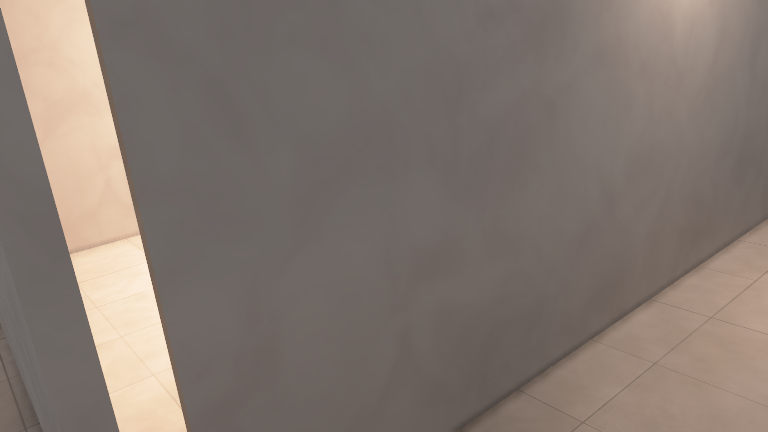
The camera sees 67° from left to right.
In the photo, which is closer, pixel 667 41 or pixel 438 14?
pixel 438 14

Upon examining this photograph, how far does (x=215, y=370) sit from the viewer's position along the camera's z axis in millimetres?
1388

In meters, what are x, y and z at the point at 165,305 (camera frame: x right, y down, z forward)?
(-0.483, 0.198, 1.281)

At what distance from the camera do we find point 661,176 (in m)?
2.644

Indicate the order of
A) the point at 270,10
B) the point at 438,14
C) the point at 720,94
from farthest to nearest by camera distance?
the point at 720,94, the point at 438,14, the point at 270,10

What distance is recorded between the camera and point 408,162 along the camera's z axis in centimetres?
165.6

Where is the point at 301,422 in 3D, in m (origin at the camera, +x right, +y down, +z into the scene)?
(-0.226, 0.565, 1.584)

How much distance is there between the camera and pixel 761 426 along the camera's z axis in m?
1.912

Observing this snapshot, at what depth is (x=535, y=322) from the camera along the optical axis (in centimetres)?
221.4

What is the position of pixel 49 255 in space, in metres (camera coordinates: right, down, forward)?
(-0.629, 0.074, 1.090)

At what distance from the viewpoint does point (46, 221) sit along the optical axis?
1.076 m

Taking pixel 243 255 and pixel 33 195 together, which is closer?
pixel 33 195

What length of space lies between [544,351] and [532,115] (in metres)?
0.944

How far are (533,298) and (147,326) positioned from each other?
201.0 centimetres

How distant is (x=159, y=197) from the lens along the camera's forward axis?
1.229m

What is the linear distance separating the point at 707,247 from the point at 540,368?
4.809 feet

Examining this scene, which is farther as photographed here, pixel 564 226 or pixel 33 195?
pixel 564 226

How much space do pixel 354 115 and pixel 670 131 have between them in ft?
5.808

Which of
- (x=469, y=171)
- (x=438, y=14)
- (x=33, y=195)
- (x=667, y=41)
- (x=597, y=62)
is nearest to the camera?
(x=33, y=195)

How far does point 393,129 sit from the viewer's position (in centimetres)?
159.9

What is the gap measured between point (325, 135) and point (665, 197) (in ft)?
6.315

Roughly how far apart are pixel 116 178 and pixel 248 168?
348.7 cm

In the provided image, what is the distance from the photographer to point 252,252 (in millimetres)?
1393
